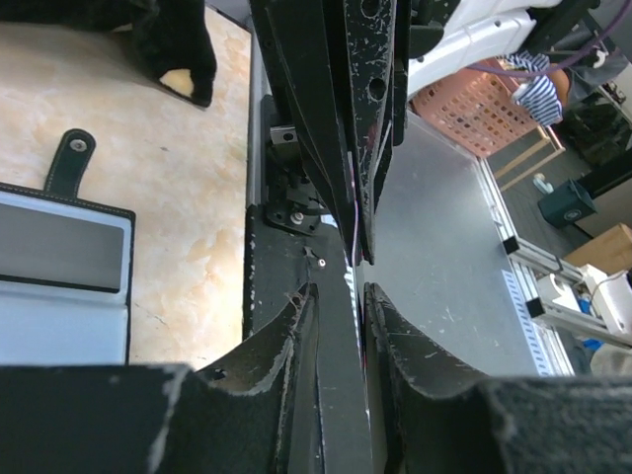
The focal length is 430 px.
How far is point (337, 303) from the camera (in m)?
0.43
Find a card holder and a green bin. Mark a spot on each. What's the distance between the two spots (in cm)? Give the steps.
Card holder: pixel (29, 301), depth ≈ 25.3 cm
Green bin: pixel (567, 204), depth ≈ 384.2 cm
Offset across the image ≈ 227.2 cm
Depth offset = 384.2 - 25.3 = 358.9 cm
Straight-line distance = √(offset across the image² + depth offset²) = √(227.2² + 358.9²) = 424.8 cm
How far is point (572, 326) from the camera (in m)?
0.76
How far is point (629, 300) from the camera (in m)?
0.84
